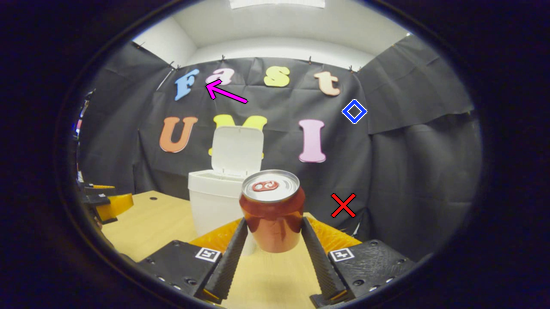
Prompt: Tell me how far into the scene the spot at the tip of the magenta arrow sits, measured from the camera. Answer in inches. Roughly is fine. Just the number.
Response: 33

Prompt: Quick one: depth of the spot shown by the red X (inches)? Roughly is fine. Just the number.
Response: 31

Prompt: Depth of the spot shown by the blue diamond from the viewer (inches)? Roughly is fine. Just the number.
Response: 32

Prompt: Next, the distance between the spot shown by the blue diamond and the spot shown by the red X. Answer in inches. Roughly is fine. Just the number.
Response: 29

